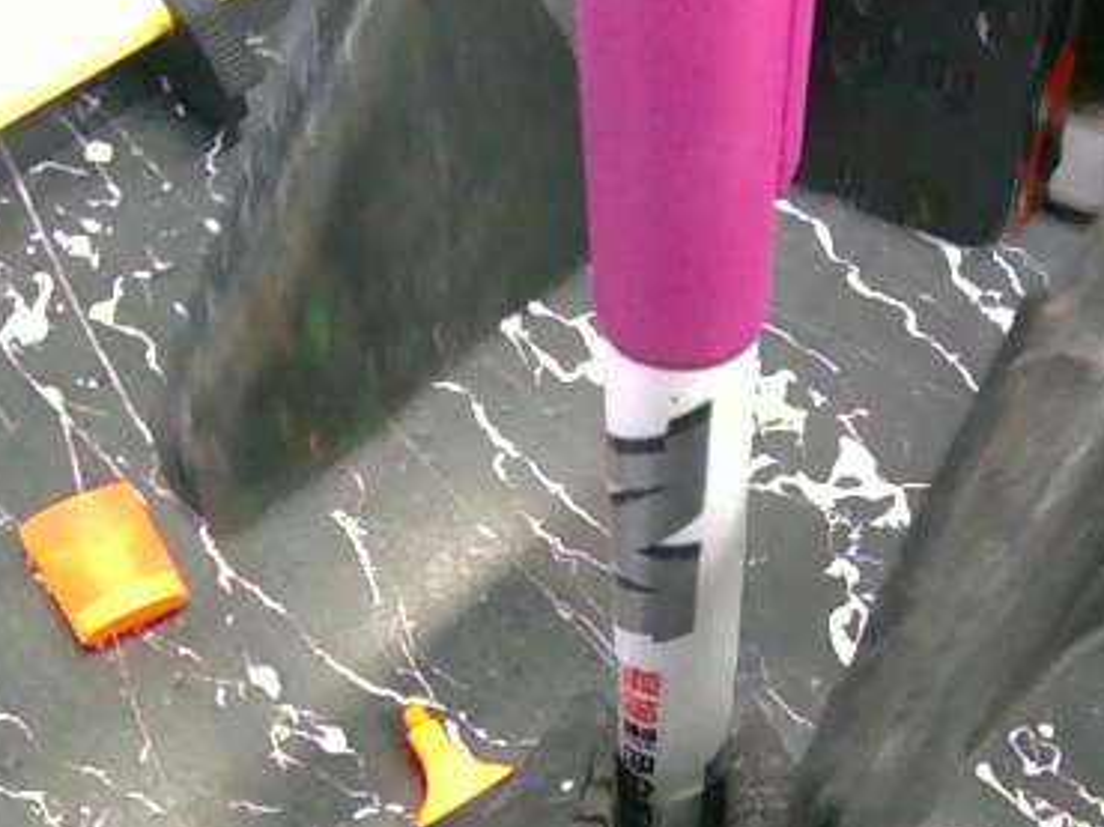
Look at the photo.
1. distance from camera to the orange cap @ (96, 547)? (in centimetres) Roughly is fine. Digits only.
30
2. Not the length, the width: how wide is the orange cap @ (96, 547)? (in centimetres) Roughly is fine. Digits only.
3
